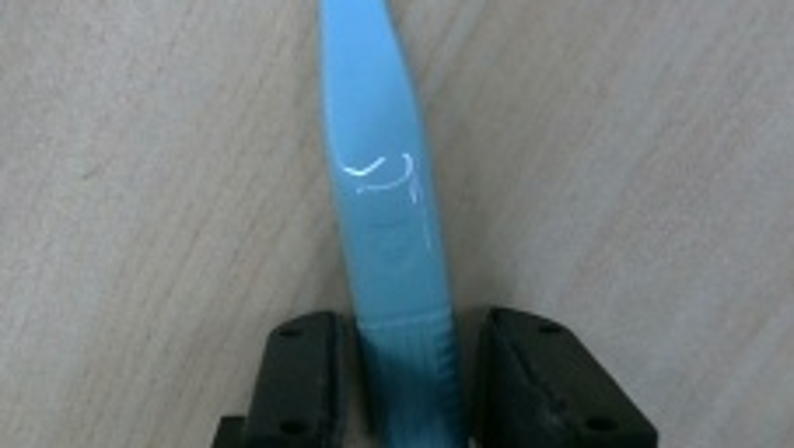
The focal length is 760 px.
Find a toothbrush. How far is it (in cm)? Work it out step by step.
Position in the image: (372, 110)
Endpoints: (358, 325), (447, 310)
Span in pixels = √((447 - 358)² + (325 - 310)²) = 90 px
Real span ≈ 1.1 cm
Depth = focal length · real span / span in pixels = 760 · 1.1 / 90 = 9.3 cm
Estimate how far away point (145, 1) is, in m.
0.093
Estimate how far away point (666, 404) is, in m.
0.110
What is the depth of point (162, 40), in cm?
9.4
